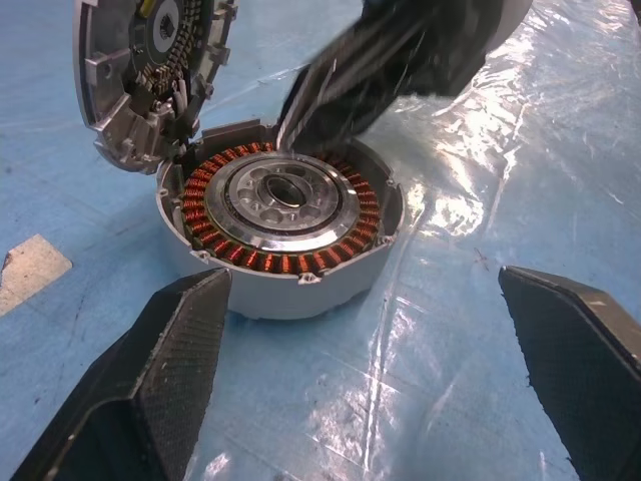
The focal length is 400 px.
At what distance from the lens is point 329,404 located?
136 mm

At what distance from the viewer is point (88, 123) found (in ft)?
0.35

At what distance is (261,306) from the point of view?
13.8 cm

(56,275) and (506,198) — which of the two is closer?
(56,275)

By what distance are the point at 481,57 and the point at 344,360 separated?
0.13 metres

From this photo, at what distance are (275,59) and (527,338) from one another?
0.980 ft

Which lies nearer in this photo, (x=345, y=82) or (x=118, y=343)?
(x=118, y=343)

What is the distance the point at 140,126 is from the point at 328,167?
0.08 metres

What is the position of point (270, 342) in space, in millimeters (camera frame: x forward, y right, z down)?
(150, -19, 36)

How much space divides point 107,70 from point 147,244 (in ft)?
0.28

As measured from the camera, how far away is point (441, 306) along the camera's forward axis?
0.17m

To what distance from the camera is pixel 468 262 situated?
0.19 meters

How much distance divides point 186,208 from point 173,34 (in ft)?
0.20

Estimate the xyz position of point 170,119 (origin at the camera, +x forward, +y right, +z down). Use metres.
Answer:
(0.145, -0.055, -0.047)

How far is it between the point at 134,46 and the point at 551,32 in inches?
21.99

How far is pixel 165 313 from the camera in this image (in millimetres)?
73

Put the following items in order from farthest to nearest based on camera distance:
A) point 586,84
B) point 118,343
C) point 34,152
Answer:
point 586,84
point 34,152
point 118,343

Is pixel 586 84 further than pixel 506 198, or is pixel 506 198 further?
pixel 586 84

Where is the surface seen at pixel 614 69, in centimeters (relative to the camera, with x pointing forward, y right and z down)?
(42.8, 32.3, -19.5)

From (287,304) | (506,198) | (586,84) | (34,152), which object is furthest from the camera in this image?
(586,84)

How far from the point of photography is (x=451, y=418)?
0.454ft

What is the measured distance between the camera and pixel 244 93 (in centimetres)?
27.1

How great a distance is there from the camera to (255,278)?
12.8 centimetres
